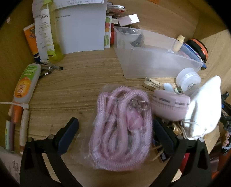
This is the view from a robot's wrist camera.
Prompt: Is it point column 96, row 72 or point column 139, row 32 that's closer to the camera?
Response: point column 96, row 72

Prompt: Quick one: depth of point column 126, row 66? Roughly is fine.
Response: roughly 0.17 m

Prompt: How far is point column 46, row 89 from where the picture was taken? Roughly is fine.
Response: roughly 0.14 m

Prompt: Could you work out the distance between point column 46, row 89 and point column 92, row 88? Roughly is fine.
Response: roughly 0.10 m

